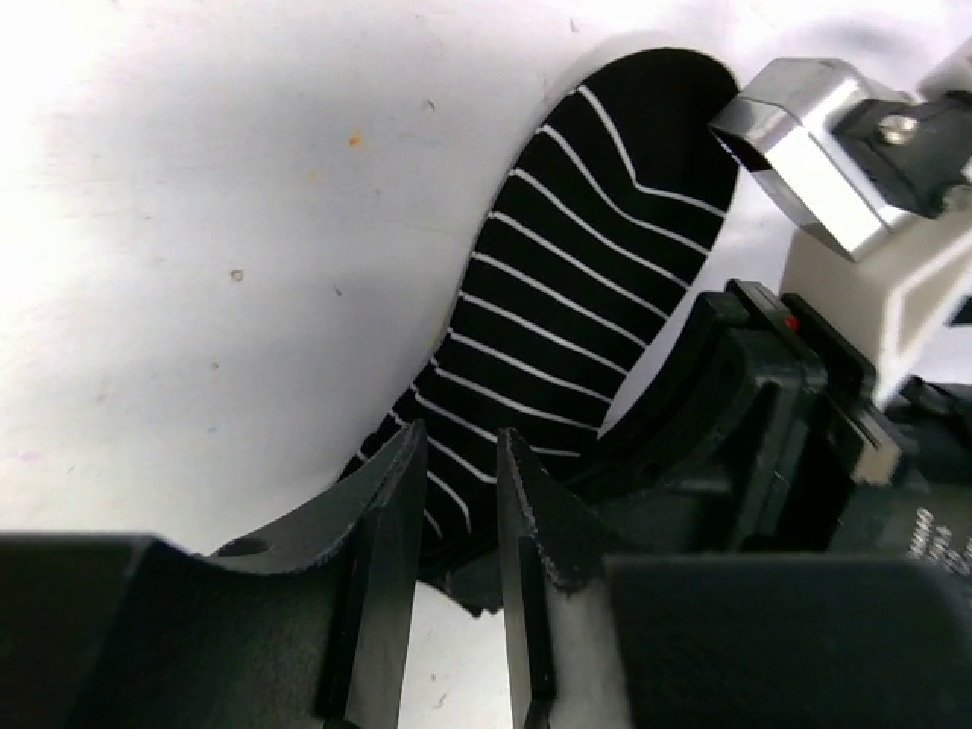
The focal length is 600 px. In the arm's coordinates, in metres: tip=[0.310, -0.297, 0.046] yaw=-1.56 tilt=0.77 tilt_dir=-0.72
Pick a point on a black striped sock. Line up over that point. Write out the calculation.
Black striped sock: at (602, 227)
Spot straight below the gripper: (410, 402)
Offset right in the image ≈ 0.060 m
Offset up in the image ≈ 0.048 m
Image right, in the arm's axes = (cos(yaw), sin(yaw)) = (cos(-1.56), sin(-1.56)) = (0.011, -1.000)
Image up, in the arm's axes = (-sin(yaw), cos(yaw)) = (1.000, 0.011)
Move = offset right · image right + offset up · image up = 0.060 · (0.011, -1.000) + 0.048 · (1.000, 0.011) = (0.049, -0.059) m
Goal = tip + move = (0.310, -0.297) + (0.049, -0.059) = (0.359, -0.356) m
Length of the move = √(0.049² + (-0.059)²) = 0.077 m
Already lined up (within 0.02 m)? 0.077 ≥ 0.02, so no
